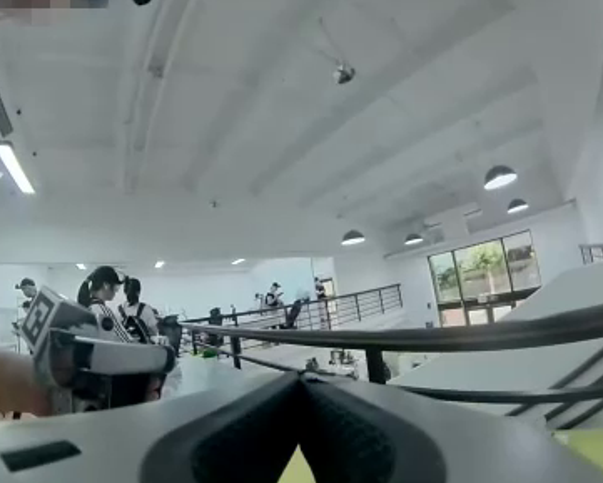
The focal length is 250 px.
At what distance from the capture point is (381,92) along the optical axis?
3.385 metres

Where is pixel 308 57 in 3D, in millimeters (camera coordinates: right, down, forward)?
(86, -2234, 2680)

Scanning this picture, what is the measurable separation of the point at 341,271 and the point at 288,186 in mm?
2848

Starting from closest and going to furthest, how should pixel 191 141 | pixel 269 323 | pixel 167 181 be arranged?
pixel 191 141, pixel 167 181, pixel 269 323

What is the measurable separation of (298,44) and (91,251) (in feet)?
16.810

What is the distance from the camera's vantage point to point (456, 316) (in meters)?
6.842

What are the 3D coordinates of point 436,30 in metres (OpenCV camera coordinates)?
(1.640, -2.555, 2.326)

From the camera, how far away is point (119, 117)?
8.495 feet

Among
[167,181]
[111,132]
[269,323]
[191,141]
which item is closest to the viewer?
[111,132]

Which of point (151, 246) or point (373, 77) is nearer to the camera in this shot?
point (373, 77)

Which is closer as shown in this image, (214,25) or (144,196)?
(214,25)

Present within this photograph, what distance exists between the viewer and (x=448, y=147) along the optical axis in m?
4.624

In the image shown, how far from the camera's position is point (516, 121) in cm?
372.3

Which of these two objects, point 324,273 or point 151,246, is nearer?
point 151,246

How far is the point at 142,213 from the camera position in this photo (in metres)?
4.674

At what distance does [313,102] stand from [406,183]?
134.83 inches

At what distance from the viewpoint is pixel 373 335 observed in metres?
0.987

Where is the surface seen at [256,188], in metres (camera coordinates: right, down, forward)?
(-1.018, -1.214, 5.586)

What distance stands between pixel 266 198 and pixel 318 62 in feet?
12.039

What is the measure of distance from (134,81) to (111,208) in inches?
125.28

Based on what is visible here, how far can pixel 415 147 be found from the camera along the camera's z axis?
4.624 m

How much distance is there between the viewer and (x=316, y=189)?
5.995 m

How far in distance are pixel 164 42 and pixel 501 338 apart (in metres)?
3.234
